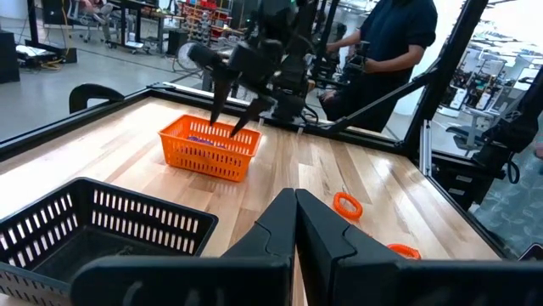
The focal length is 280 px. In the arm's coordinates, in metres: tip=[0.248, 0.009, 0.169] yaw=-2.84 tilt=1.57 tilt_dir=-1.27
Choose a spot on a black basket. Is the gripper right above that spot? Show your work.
Black basket: at (93, 221)
Going straight down, the gripper lands: below the picture
Offset right in the picture: about -0.176 m
Offset up in the picture: about 0.153 m
Picture right, in the arm's axes = (cos(yaw), sin(yaw)) = (cos(-2.84), sin(-2.84)) = (-0.955, -0.297)
Picture up, in the arm's axes = (-sin(yaw), cos(yaw)) = (0.297, -0.955)
Move = offset right * picture right + offset up * picture up = -0.176 * (-0.955, -0.297) + 0.153 * (0.297, -0.955) = (0.214, -0.094) m
New position = tip + move = (0.248, 0.009) + (0.214, -0.094) = (0.462, -0.085) m
Length of the move = sqrt(0.214^2 + (-0.094)^2) = 0.234 m
Lined up (within 0.02 m)? 0.234 >= 0.02, so no
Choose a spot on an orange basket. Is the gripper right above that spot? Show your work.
Orange basket: at (219, 160)
Going straight down, the gripper lands: below the picture
Offset right in the picture: about -0.074 m
Offset up in the picture: about 0.305 m
Picture right, in the arm's axes = (cos(yaw), sin(yaw)) = (cos(-2.84), sin(-2.84)) = (-0.955, -0.297)
Picture up, in the arm's axes = (-sin(yaw), cos(yaw)) = (0.297, -0.955)
Move = offset right * picture right + offset up * picture up = -0.074 * (-0.955, -0.297) + 0.305 * (0.297, -0.955) = (0.161, -0.269) m
New position = tip + move = (0.248, 0.009) + (0.161, -0.269) = (0.409, -0.260) m
Length of the move = sqrt(0.161^2 + (-0.269)^2) = 0.313 m
Lined up (within 0.02 m)? 0.313 >= 0.02, so no
